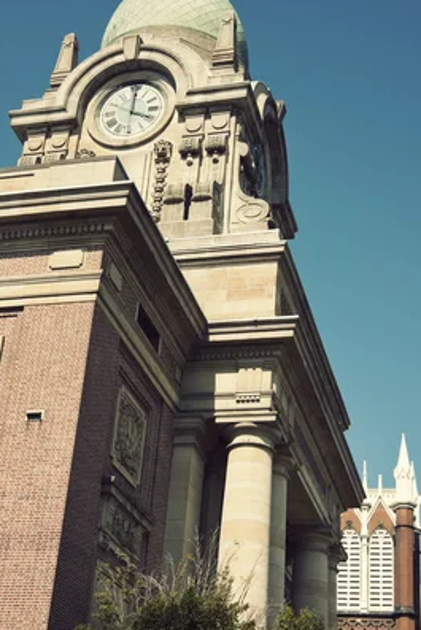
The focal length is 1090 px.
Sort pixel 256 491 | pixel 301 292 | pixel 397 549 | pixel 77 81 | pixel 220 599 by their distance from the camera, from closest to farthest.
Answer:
pixel 220 599, pixel 256 491, pixel 301 292, pixel 77 81, pixel 397 549

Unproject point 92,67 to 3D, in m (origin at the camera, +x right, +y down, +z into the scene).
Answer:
(-4.15, -8.75, 38.52)

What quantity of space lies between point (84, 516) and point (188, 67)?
2063 cm

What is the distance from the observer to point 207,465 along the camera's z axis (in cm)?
2879

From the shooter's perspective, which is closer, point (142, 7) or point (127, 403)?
point (127, 403)

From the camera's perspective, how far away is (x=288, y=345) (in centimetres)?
2786

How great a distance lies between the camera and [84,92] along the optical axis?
38.2 m

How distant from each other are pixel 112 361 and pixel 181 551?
5.68 m

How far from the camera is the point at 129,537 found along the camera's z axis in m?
23.6

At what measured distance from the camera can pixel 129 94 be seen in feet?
125

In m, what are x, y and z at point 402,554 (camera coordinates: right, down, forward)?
(13.73, 17.13, 77.16)

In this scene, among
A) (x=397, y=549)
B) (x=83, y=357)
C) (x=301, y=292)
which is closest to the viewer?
(x=83, y=357)

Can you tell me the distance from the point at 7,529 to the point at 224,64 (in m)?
22.4

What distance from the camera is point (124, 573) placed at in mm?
21718

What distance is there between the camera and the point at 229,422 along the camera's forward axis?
27428 mm

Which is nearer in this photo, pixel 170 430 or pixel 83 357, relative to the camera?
pixel 83 357

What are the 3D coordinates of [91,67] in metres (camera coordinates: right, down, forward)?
(-4.21, -8.75, 38.55)

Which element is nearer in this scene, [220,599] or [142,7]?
[220,599]

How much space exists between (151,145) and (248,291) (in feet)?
31.0

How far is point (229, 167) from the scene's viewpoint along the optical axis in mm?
35755

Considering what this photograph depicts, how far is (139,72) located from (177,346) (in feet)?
46.2

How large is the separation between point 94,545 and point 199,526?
6660 mm

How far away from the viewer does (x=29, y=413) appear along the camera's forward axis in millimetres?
21742
